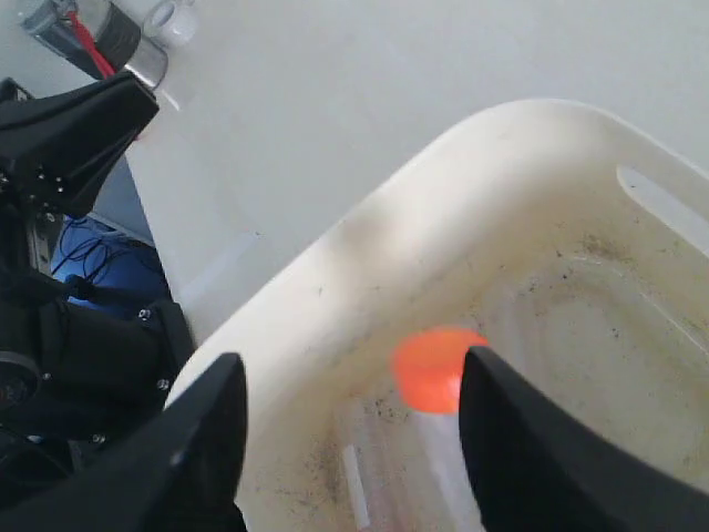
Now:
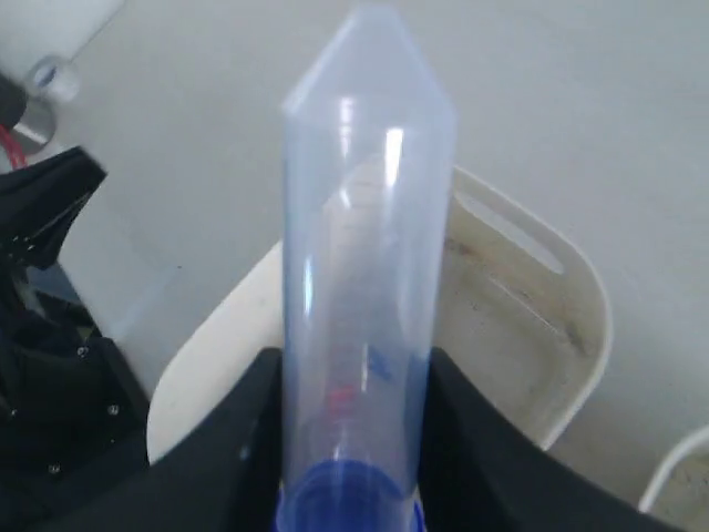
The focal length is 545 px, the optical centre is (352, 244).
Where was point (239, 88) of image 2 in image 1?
[353, 34]
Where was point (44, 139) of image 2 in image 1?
[153, 82]
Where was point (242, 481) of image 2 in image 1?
on the gripper
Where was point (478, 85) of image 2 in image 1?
[661, 34]
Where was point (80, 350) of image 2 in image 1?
[141, 313]
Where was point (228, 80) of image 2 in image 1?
[343, 26]
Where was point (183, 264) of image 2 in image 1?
[263, 230]
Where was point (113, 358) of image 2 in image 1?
[176, 323]
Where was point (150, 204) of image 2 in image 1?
[241, 160]
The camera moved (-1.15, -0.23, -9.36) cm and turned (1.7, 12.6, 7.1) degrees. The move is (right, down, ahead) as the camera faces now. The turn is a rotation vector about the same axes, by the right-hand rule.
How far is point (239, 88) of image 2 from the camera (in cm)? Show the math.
In image 1: (353, 34)
Lens distortion: small
Without the rotation = (353, 34) rotated by (-1.7, -12.6, -7.1) degrees = (206, 56)
Parallax in x = 206 - 239 = -33 px
Pixels from centre = 206 - 352 = -146 px
Depth = (focal length * move right - pixels from centre * move ahead) / parallax = (545 * (-1.15) - (-146) * (-9.36)) / (-33) = (-626.75 - 1366.56) / (-33) = -1993.31 / (-33) = 60.4 cm
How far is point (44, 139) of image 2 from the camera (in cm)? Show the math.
In image 1: (153, 82)
Lens distortion: small
Without the rotation = (153, 82) rotated by (-1.7, -12.6, -7.1) degrees = (-15, 118)
Parallax in x = -15 - 44 = -59 px
Pixels from centre = -15 - 352 = -367 px
Depth = (focal length * move right - pixels from centre * move ahead) / parallax = (545 * (-1.15) - (-367) * (-9.36)) / (-59) = (-626.75 - 3435.12) / (-59) = -4061.87 / (-59) = 68.8 cm
